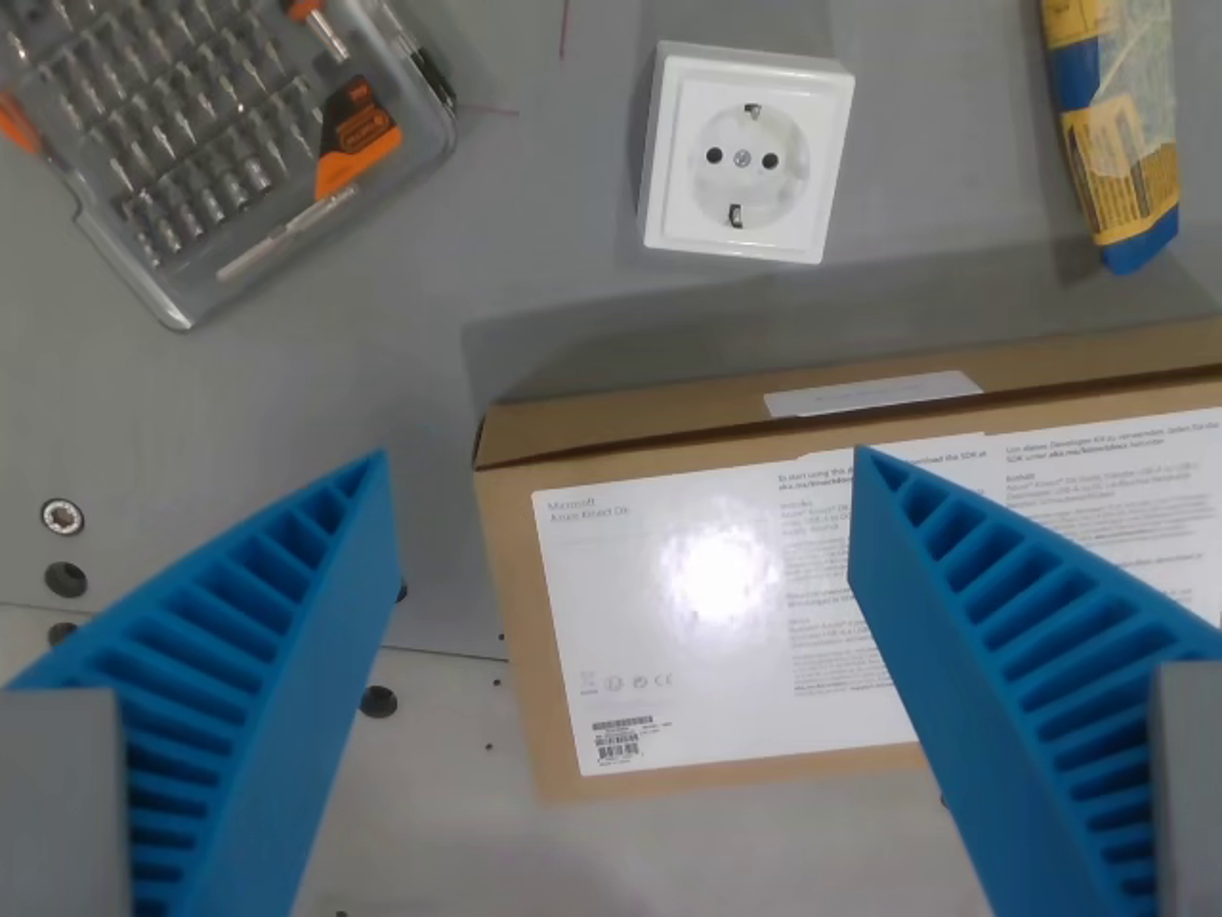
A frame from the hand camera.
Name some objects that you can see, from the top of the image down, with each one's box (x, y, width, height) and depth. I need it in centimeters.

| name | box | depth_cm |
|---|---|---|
| screwdriver bit set | [0, 0, 456, 331] | 40.5 |
| blue and yellow packet | [1043, 0, 137, 275] | 38.2 |
| white power socket | [640, 42, 215, 222] | 39.2 |
| brown cardboard box | [475, 319, 747, 481] | 41.5 |

